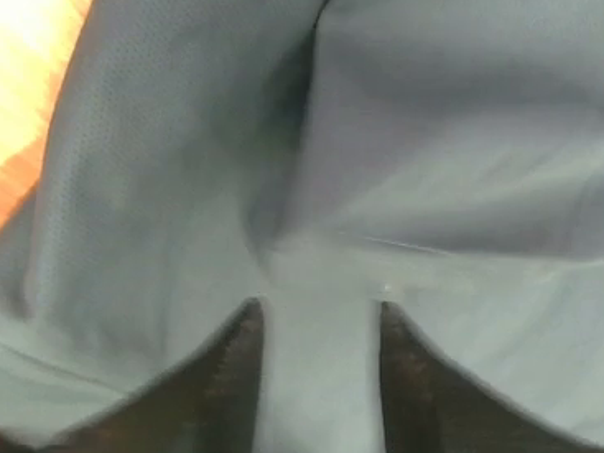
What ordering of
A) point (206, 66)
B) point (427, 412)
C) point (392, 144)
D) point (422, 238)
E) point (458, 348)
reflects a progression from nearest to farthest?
point (427, 412), point (206, 66), point (392, 144), point (422, 238), point (458, 348)

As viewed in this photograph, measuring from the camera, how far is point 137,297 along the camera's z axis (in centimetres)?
18.8

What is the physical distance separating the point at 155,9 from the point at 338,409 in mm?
159

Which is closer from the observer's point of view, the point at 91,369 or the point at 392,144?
the point at 392,144

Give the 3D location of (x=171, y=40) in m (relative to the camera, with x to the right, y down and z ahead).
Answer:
(-0.029, -0.041, 0.142)

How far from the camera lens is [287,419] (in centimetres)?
23.4

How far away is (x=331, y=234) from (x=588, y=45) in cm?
9.1

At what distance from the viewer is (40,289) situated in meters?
0.169

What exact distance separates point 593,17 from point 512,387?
0.149 meters

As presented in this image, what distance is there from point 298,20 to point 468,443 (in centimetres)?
11.4

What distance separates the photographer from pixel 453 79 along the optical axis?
171 mm

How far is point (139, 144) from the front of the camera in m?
0.156

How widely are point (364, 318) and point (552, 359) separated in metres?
0.088

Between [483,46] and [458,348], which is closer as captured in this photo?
[483,46]

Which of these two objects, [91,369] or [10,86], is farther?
[91,369]

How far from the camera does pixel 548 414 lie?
0.900 ft

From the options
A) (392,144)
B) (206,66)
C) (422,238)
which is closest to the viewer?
(206,66)

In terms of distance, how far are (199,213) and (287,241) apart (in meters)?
0.026

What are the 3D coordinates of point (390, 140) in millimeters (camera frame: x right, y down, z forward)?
(24, -23, 171)

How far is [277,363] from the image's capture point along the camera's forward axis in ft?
0.721

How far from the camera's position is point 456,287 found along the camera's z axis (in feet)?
0.717

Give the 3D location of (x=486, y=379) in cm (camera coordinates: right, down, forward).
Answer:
(7.3, 6.1, 25.2)

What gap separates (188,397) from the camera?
0.090m
